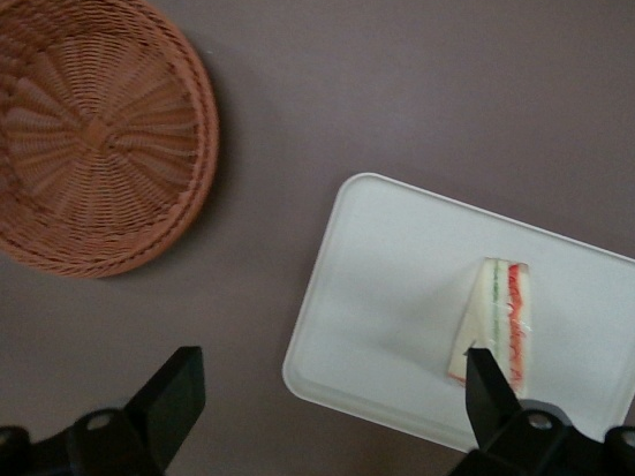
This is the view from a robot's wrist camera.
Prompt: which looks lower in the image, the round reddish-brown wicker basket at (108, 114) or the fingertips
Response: The fingertips

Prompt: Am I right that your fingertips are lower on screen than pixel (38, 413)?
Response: No

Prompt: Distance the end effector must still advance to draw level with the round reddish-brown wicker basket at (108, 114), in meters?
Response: 0.336 m

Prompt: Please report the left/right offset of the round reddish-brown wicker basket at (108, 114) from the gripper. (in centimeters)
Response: Left by 26.8 cm

